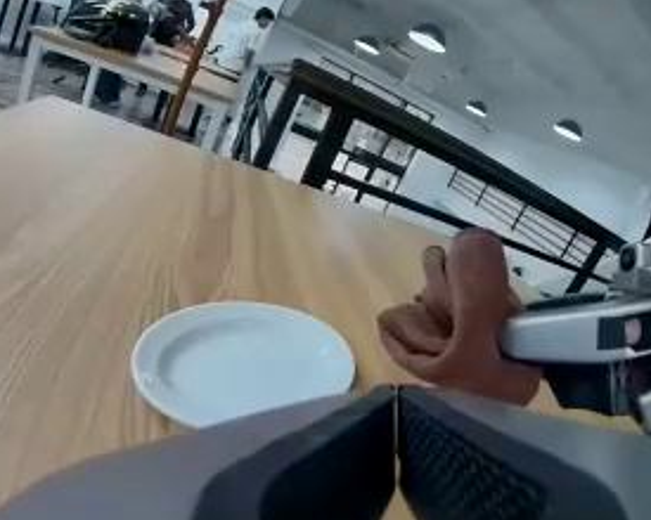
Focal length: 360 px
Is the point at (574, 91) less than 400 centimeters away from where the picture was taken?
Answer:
no
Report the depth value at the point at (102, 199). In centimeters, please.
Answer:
39.1 centimeters
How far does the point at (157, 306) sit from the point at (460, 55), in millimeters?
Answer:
6367 millimeters
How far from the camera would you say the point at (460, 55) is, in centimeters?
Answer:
507.4 centimeters
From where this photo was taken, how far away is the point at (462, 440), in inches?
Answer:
3.0 inches
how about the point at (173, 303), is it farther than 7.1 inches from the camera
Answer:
yes
